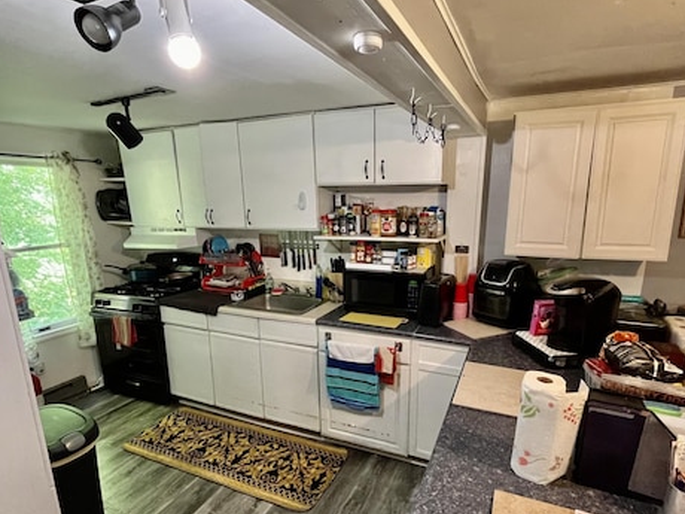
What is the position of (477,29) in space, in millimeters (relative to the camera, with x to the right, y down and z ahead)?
(486, -804, 1350)

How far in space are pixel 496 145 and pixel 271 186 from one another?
155 centimetres

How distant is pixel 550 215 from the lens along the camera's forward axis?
1.95m

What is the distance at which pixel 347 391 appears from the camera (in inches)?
89.4

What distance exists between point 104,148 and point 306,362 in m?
2.85

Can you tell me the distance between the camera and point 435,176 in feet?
7.39

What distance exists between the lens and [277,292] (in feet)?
9.83

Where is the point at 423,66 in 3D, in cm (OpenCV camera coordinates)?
(23, -53, 106)

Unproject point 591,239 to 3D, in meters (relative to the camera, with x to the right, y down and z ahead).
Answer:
(1.31, -0.09, 1.87)

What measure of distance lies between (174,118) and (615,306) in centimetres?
301

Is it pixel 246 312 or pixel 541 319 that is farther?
pixel 246 312

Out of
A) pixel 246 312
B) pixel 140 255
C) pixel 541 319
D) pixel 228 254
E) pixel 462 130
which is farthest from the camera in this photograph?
pixel 140 255

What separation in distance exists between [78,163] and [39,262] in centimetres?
91

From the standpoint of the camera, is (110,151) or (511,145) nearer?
(511,145)

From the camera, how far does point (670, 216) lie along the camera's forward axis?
1721mm

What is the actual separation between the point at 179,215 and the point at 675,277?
346 centimetres

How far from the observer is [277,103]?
93.2 inches

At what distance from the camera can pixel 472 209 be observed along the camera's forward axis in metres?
2.34

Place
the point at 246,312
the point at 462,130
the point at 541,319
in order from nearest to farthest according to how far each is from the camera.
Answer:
the point at 541,319 → the point at 462,130 → the point at 246,312

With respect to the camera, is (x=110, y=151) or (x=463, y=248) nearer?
(x=463, y=248)

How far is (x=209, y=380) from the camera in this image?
2862 millimetres

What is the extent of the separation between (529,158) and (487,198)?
0.44 metres

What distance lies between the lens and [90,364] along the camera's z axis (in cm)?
341
